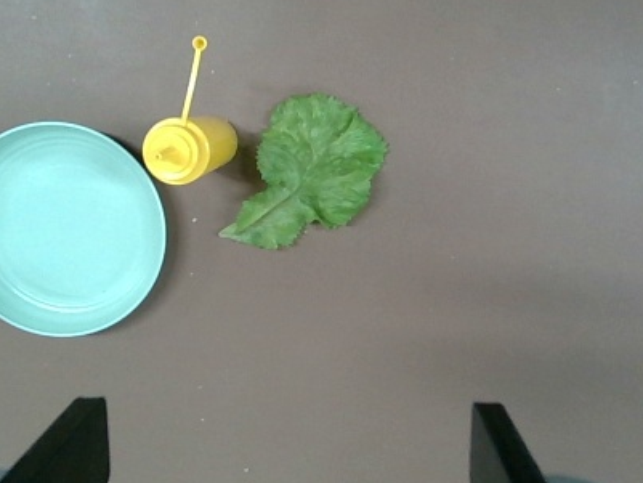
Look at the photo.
- Could you tell me the width of the leaf located at (319, 151)? Measure in metres. Roughly is fine.
- approximately 0.11 m
- What is the distance between the camera and the mint-green plate located at (55, 215)? Measure in metres. Roughly is fine.
- approximately 0.58 m
- Checking: how far is the leaf located at (319, 151) from my camera right now? Measure in metres. Roughly is fine.
- approximately 0.57 m
